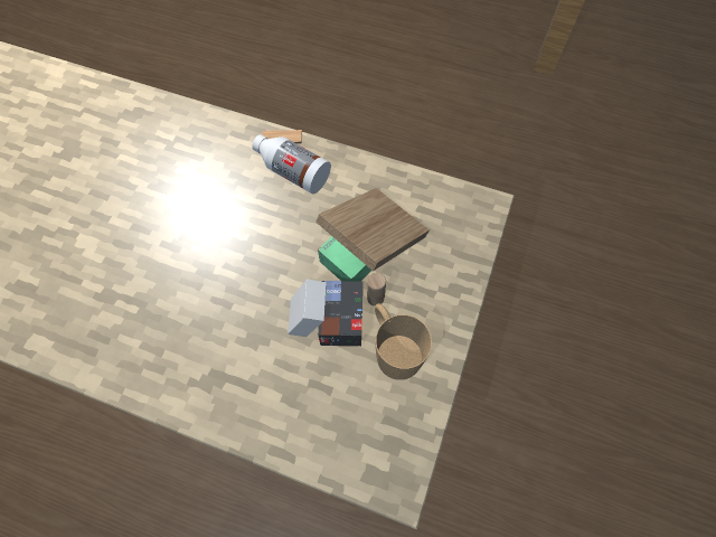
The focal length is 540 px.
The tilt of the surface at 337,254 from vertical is 90 deg.
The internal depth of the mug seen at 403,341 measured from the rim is 0.082m.
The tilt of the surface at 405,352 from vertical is 90 deg.
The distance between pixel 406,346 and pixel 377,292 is 0.097m.
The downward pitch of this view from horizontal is 66 deg.
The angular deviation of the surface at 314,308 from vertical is 68 deg.
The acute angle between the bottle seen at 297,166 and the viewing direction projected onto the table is 56 deg.
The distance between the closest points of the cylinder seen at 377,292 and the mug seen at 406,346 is 0.016m.
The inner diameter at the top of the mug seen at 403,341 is 0.074m.
